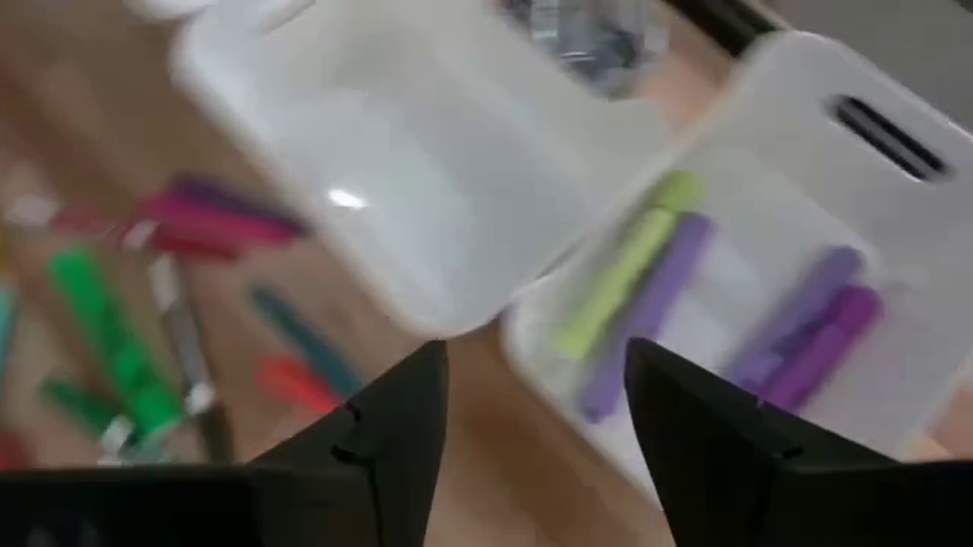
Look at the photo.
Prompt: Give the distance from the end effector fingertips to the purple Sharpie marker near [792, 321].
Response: 19 cm, roughly.

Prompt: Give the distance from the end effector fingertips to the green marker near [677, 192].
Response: 19 cm, roughly.

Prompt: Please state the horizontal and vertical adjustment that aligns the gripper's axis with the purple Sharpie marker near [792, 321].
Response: Move the gripper 14 cm to the right and 5 cm down.

